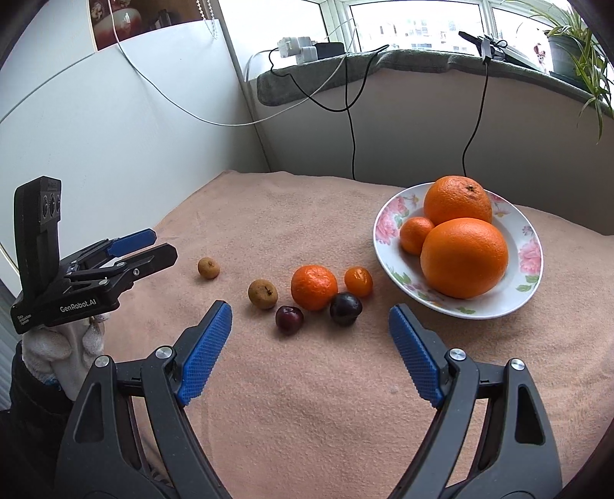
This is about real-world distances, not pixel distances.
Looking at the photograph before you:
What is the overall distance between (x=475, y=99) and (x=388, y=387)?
16.47 inches

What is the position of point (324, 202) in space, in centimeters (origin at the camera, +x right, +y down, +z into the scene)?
(2.2, -5.6, 32.0)

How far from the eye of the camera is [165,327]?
0.724 ft

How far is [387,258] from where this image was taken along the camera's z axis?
193 mm

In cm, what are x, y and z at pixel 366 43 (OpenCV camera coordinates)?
(28.3, -97.6, 82.3)

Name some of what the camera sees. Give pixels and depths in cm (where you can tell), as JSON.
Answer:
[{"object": "cherry", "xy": [289, 318], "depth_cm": 18.7}, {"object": "grey windowsill", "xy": [384, 65], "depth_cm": 29.7}, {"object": "kumquat", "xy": [358, 281], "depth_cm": 19.5}, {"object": "small mandarin", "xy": [415, 235], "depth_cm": 19.4}, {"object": "dark plum", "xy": [345, 308], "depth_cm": 17.5}, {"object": "flowered white plate", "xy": [532, 265]}]

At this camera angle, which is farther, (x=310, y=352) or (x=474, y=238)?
(x=310, y=352)

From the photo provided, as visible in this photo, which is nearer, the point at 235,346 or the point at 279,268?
the point at 235,346

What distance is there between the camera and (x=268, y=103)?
0.471 m

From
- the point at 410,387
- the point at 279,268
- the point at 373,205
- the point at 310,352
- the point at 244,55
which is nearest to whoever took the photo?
the point at 410,387

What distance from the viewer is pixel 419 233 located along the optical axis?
0.191 meters

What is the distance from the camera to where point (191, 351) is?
0.233 ft

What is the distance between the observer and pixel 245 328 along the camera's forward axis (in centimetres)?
20.3

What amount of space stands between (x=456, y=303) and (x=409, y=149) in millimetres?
334

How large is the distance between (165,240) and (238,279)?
0.205 metres

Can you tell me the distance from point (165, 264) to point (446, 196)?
0.247 metres

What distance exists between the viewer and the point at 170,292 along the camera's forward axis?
261mm

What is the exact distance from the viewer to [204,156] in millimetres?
453
